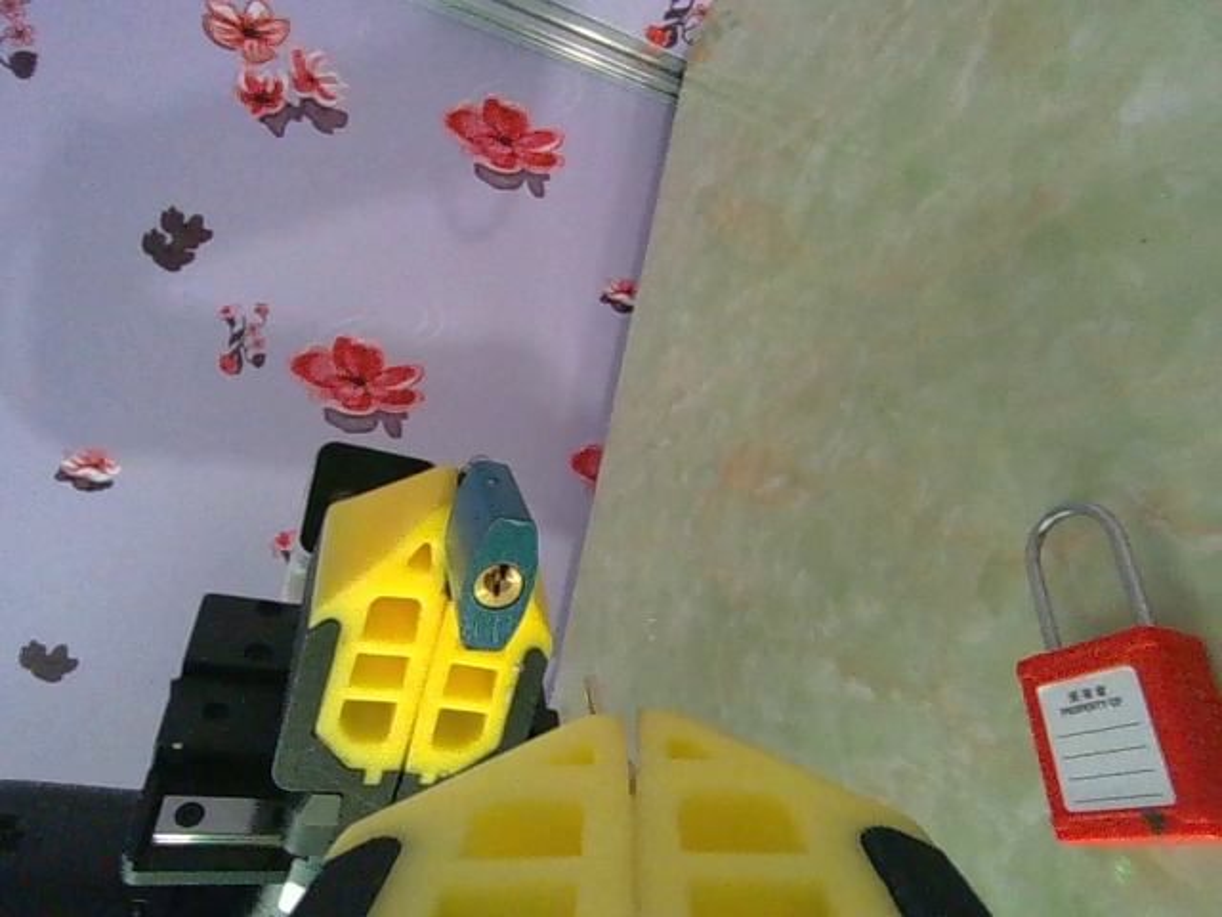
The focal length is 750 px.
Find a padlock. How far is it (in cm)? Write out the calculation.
Pixel: (1121, 705)
Edges: (1119, 524), (1119, 843)
Size in pixels = 843 − 524 = 319 px
True size ≈ 7.9 cm
Distance = focal length × true size / size in pixels = 750 × 7.9 / 319 = 18.6 cm
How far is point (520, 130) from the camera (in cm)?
73.4
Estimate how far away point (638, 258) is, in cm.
77.6
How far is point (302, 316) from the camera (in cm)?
67.5
